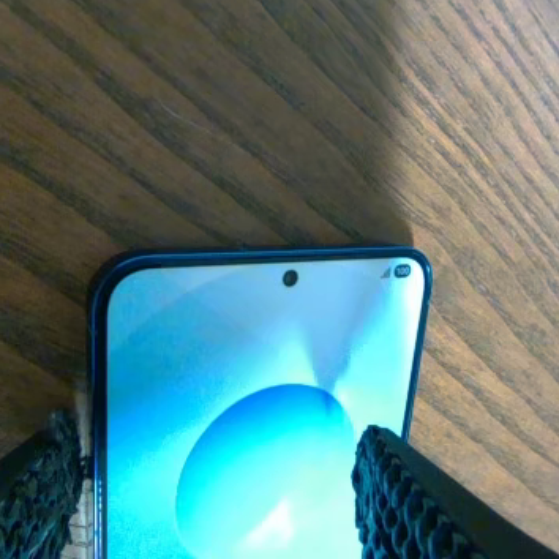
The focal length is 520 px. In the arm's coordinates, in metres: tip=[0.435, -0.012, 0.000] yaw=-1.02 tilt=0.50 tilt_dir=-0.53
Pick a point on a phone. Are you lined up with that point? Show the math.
Phone: at (258, 354)
Going straight down, the gripper lands at: (196, 438)
Offset right in the picture ≈ 0.013 m
Offset up in the picture ≈ 0.015 m
Picture right, in the arm's axes = (cos(yaw), sin(yaw)) = (cos(-1.02), sin(-1.02)) = (0.523, -0.852)
Picture up, in the arm's axes = (-sin(yaw), cos(yaw)) = (0.852, 0.523)
Move = offset right × picture right + offset up × picture up = 0.013 × (0.523, -0.852) + 0.015 × (0.852, 0.523) = (0.020, -0.003) m
Target = tip + move = (0.435, -0.012) + (0.020, -0.003) = (0.455, -0.015) m
Length of the move = √(0.020² + (-0.003)²) = 0.02022 m
Lined up (within 0.02 m)? 0.02022 ≥ 0.02, so no
